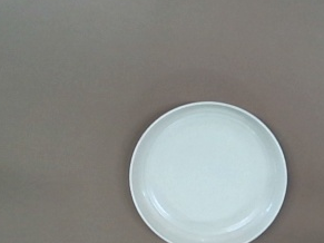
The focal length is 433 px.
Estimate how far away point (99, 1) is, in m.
0.515
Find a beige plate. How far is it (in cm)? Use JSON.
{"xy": [208, 176], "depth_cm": 56.3}
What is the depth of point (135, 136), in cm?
55.4
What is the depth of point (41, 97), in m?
0.541
